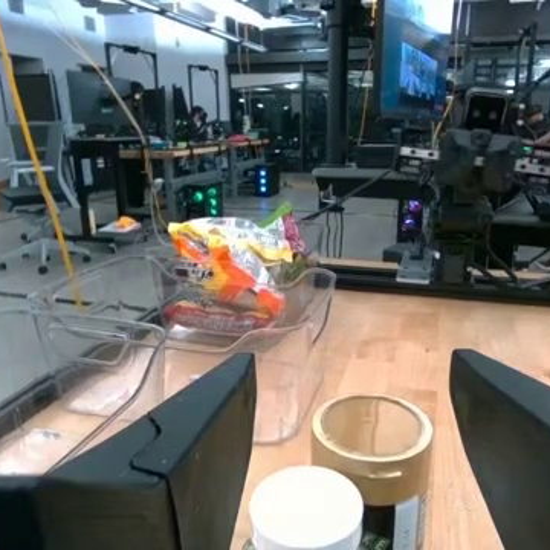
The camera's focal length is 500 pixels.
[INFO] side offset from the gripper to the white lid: Left: 9mm.
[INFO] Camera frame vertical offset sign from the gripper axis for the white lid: Down.
